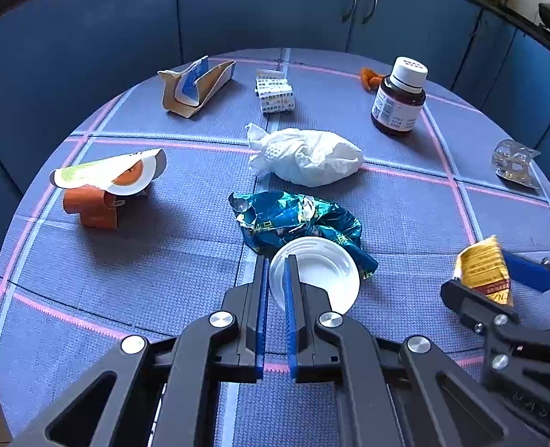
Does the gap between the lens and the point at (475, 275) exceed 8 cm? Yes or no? Yes
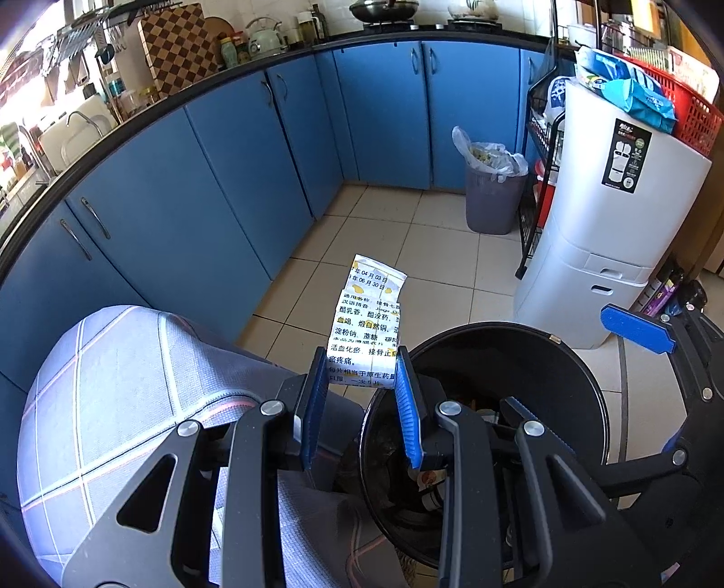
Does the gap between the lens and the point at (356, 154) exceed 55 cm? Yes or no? Yes
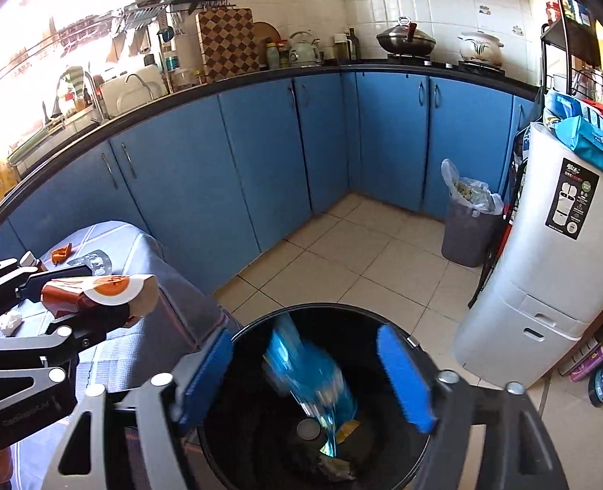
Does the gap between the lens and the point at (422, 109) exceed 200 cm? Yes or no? No
